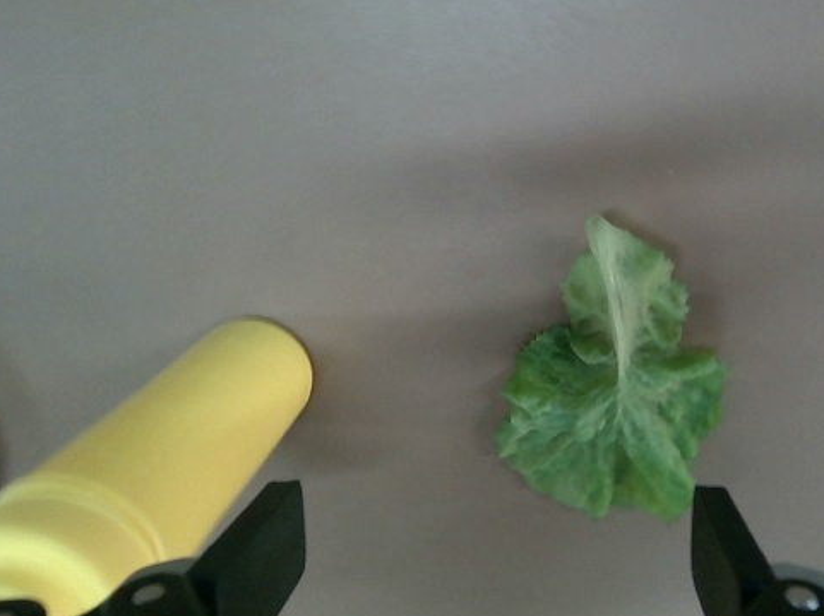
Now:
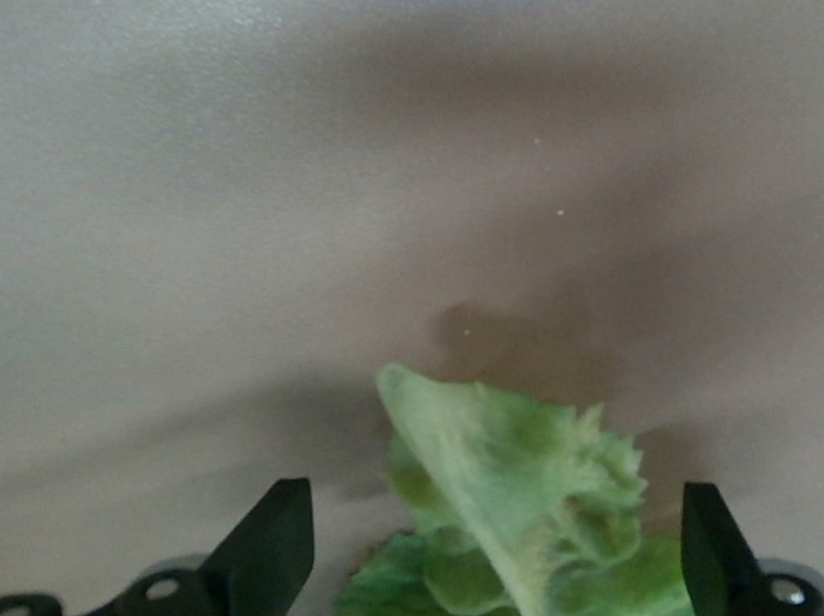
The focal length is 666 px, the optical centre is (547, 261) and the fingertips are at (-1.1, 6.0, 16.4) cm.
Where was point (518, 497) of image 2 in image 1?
[631, 290]
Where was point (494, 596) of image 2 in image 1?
[605, 354]
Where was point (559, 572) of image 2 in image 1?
[638, 349]
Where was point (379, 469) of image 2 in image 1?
[557, 285]
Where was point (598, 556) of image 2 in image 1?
[659, 340]
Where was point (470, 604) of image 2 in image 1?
[592, 357]
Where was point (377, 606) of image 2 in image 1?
[537, 363]
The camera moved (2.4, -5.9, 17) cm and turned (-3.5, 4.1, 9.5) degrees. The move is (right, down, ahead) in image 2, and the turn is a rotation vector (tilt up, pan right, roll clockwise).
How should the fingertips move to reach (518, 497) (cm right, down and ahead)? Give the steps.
Same point in image 1: (631, 290)
Lens distortion: small
Without the rotation = (631, 290) rotated by (3.5, -4.1, -9.5) degrees = (583, 239)
Parallax in y = 239 − 497 = -258 px
Pixels from centre = 239 − 261 = -22 px
Depth = (focal length × move down − pixels from centre × move ahead) / parallax = (666 × (-5.9) − (-22) × 17) / (-258) = (-3929.4 − (-374)) / (-258) = -3555.4 / (-258) = 13.8 cm
Right of the camera = (x − centre x) × depth / focal length = (518 − 547) × 13.8 / 666 = -0.6 cm
Down from the camera = (y − centre y) × depth / focal length = (497 − 261) × 13.8 / 666 = 4.9 cm
Offset = (right, down, depth) − fingertips = (-0.6, 4.9, 13.8) − (-1.1, 6.0, 16.4) = (0.5, -1.1, -2.6) cm
Would the fingertips close on that exact spot? maybe
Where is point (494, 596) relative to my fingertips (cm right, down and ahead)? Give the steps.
Same point in image 1: (605, 354)
Lens distortion: small
Without the rotation = (605, 354) rotated by (3.5, -4.1, -9.5) degrees = (568, 306)
Parallax in y = 306 − 596 = -290 px
Pixels from centre = 306 − 261 = 45 px
Depth = (focal length × move down − pixels from centre × move ahead) / parallax = (666 × (-5.9) − 45 × 17) / (-290) = (-3929.4 − 765) / (-290) = -4694.4 / (-290) = 16.2 cm
Right of the camera = (x − centre x) × depth / focal length = (494 − 547) × 16.2 / 666 = -1.3 cm
Down from the camera = (y − centre y) × depth / focal length = (596 − 261) × 16.2 / 666 = 8.1 cm
Offset = (right, down, depth) − fingertips = (-1.3, 8.1, 16.2) − (-1.1, 6.0, 16.4) = (-0.2, 2.1, -0.2) cm
Would the fingertips close on that exact spot? no
